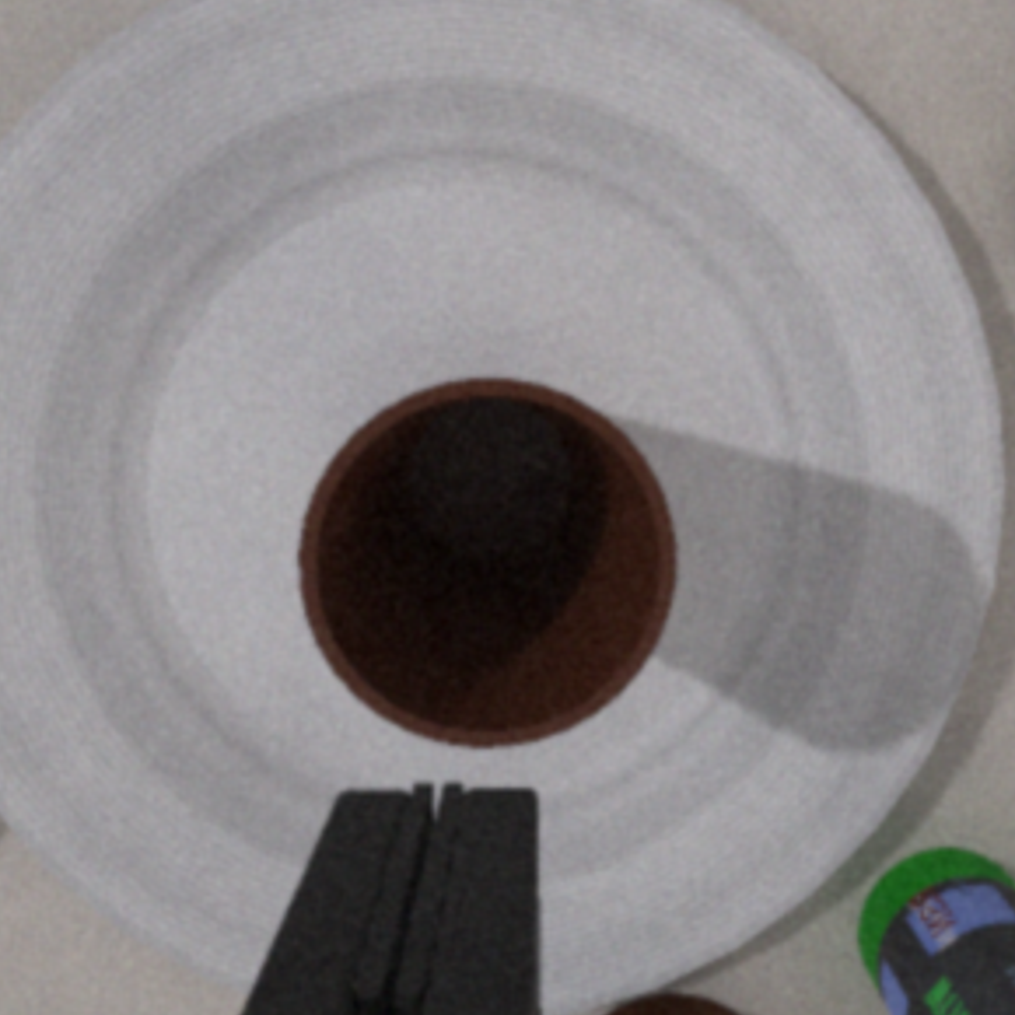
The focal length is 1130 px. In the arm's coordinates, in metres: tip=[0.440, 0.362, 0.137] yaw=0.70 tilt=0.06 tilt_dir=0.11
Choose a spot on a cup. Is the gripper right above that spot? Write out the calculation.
Cup: at (488, 561)
Where the gripper would land: (474, 491)
Offset right in the image: about 0.004 m
Offset up in the image: about -0.017 m
Image right, in the arm's axes = (cos(yaw), sin(yaw)) = (cos(0.70), sin(0.70)) = (0.765, 0.644)
Image up, in the arm's axes = (-sin(yaw), cos(yaw)) = (-0.644, 0.765)
Move = offset right * image right + offset up * image up = 0.004 * (0.765, 0.644) + (-0.017) * (-0.644, 0.765) = (0.014, -0.010) m
New position = tip + move = (0.440, 0.362) + (0.014, -0.010) = (0.454, 0.352) m
Distance to move = sqrt(0.014^2 + (-0.010)^2) = 0.017 m
Lined up (within 0.02 m)? 0.017 < 0.02, so yes
